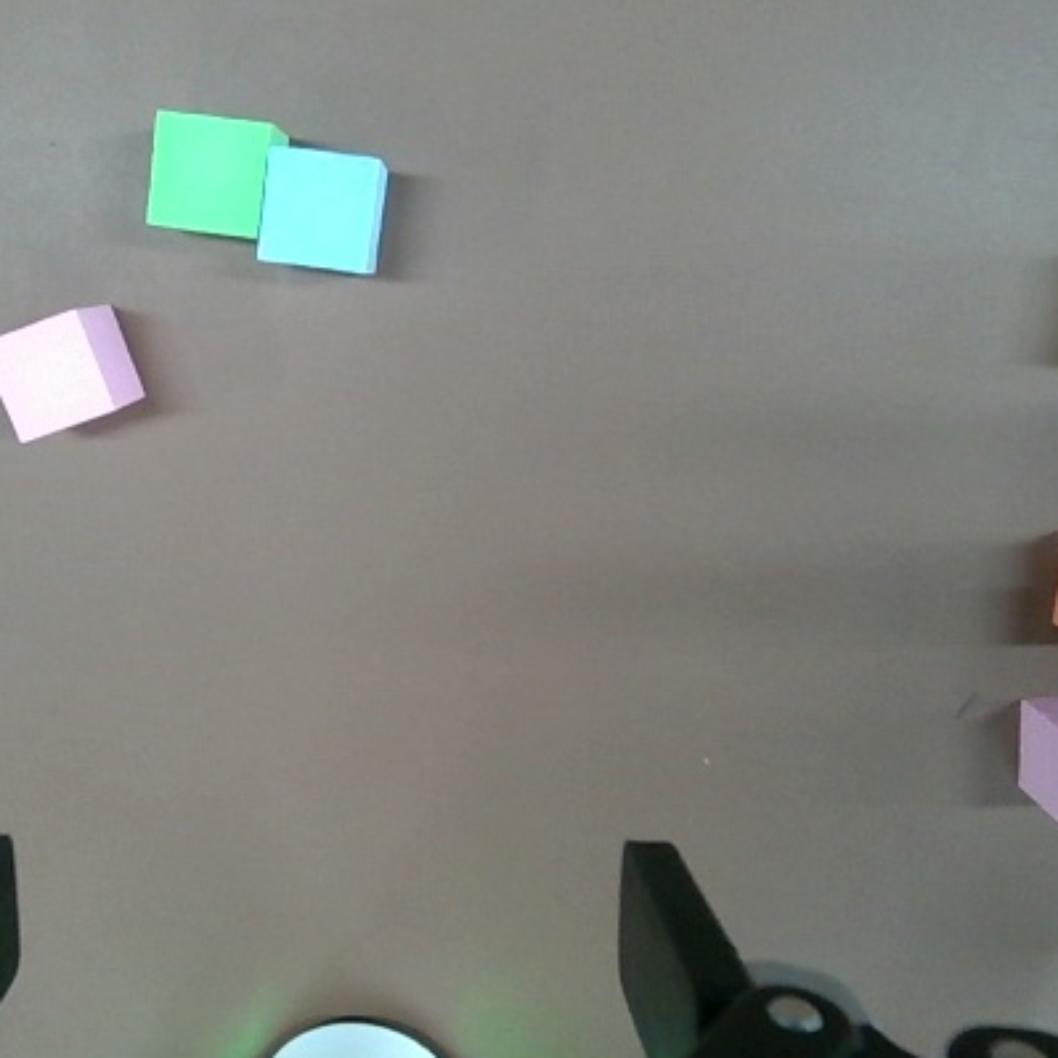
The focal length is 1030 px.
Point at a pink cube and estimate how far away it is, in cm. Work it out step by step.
Location: (64, 369)
Edges: (0, 395), (126, 347)
Apparent span = √((126 - 0)² + (395 - 347)²) = 135 px
Physical span ≈ 7.7 cm
Depth = focal length × physical span / apparent span = 1030 × 7.7 / 135 = 58.7 cm
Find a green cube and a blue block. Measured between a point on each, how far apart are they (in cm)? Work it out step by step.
Green cube: at (205, 157), depth ≈ 53.8 cm
Blue block: at (324, 197), depth ≈ 53.8 cm
Gap across the image ≈ 6.6 cm
Depth gap = 53.8 - 53.8 = 0.0 cm
Total distance = √(gap across the image² + depth gap²) = √(6.6² + 0.0²) = 6.6 cm
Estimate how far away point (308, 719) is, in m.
0.676
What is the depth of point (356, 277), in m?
0.606
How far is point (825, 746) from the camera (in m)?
0.653
